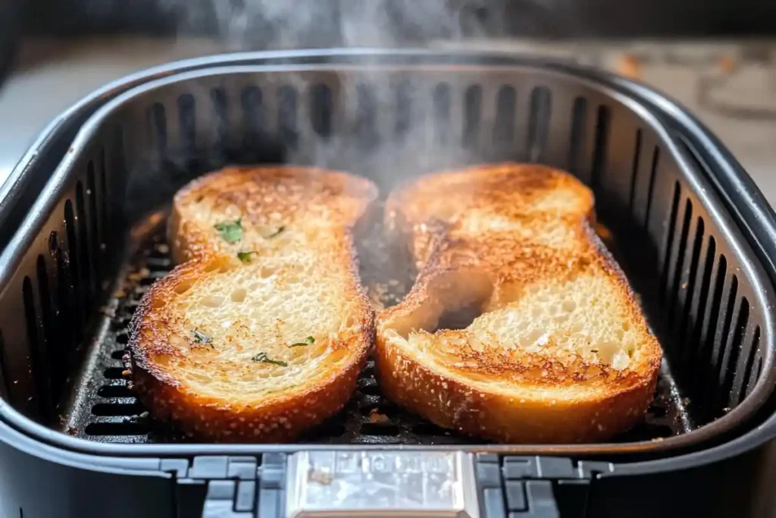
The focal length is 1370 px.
Prompt: How far is the grill grate from me, looking through this camera (centimetres)? Roughly is fine.
Response: I'd estimate 45 centimetres.

Prompt: How far is the basket drainage hole at pixel <117, 428> from me, looking through this camera (centimetres)? Roughly is fine.
Response: I'd estimate 45 centimetres.

Prompt: How far is the spot at <568, 378> from me, looking through this camera (centimetres)? Roughly is fine.
Response: I'd estimate 44 centimetres.

